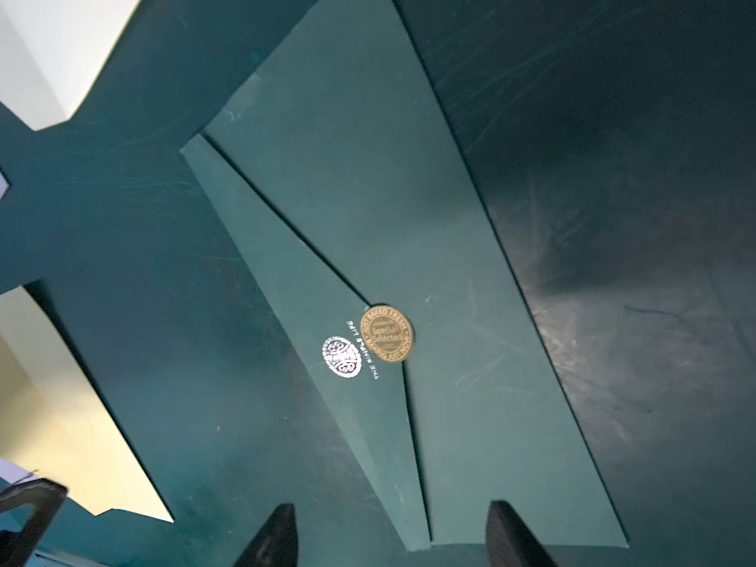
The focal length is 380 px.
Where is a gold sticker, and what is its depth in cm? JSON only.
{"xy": [387, 332], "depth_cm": 16.2}
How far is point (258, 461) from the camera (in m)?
0.245
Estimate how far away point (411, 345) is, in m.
0.159
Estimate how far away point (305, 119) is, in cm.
14.0
